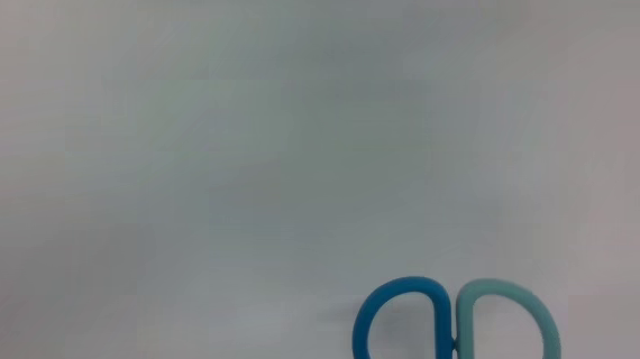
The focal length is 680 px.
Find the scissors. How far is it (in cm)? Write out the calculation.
Location: (539, 307)
Edge pixels: (353, 339), (559, 339)
Size in the image = 559 − 353 = 206 px
Actual size ≈ 7.2 cm
Depth = focal length × actual size / size in the image = 680 × 7.2 / 206 = 23.8 cm
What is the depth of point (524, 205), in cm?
25.4
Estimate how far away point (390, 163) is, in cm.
26.0
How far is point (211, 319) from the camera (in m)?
0.245
